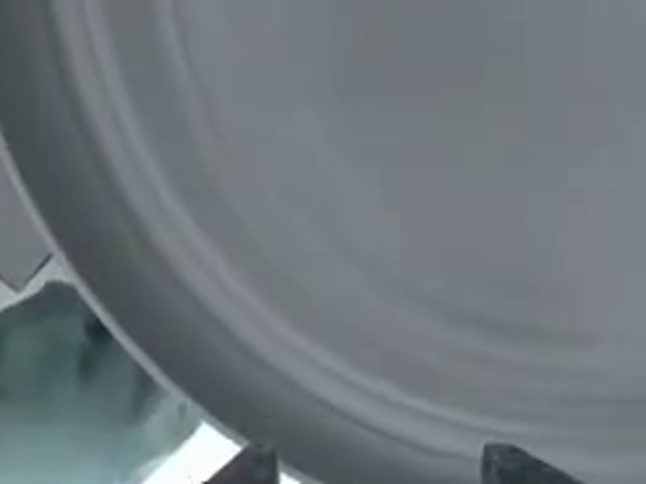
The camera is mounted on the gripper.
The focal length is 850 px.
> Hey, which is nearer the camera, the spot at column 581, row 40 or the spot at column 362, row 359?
The spot at column 581, row 40 is closer to the camera.
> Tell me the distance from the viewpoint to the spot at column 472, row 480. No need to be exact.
It's roughly 20cm from the lens.
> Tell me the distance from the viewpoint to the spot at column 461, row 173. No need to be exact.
Its depth is about 20cm.
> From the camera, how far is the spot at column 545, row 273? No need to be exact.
20cm or so.
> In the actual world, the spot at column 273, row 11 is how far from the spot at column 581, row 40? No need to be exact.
It comes to 6cm.
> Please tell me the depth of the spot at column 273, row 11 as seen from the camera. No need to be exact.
Close to 18cm.
